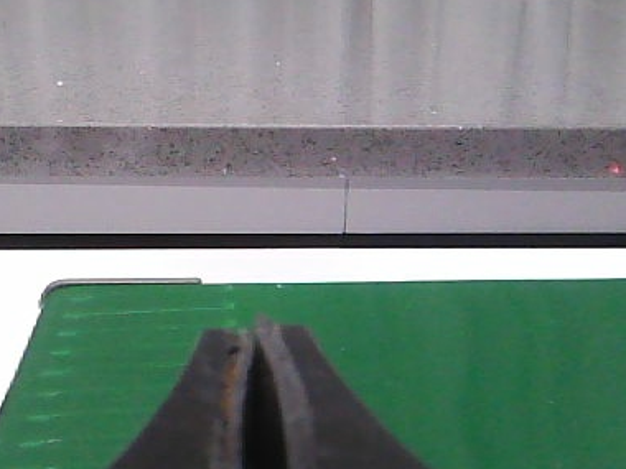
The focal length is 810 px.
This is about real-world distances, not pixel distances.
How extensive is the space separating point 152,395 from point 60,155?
0.947 ft

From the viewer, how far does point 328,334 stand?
0.37m

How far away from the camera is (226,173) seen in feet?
1.89

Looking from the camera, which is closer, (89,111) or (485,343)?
(485,343)

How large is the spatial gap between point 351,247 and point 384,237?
26 mm

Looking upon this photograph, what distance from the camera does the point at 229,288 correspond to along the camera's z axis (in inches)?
15.84

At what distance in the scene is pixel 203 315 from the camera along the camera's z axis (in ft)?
1.25

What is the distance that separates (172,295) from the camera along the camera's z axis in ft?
1.29

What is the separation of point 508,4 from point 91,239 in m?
0.72

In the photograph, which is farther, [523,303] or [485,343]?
[523,303]

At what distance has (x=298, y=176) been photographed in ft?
1.92

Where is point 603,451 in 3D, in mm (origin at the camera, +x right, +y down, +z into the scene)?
(104, 78, 306)

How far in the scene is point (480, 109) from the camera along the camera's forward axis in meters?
0.61

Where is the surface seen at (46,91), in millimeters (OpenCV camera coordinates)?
(-211, -113, 623)

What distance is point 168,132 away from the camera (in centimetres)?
55.6

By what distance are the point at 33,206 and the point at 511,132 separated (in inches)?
13.66

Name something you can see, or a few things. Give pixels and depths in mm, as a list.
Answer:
- green belt [411, 382]: 340 mm

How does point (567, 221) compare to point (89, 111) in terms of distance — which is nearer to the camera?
point (89, 111)
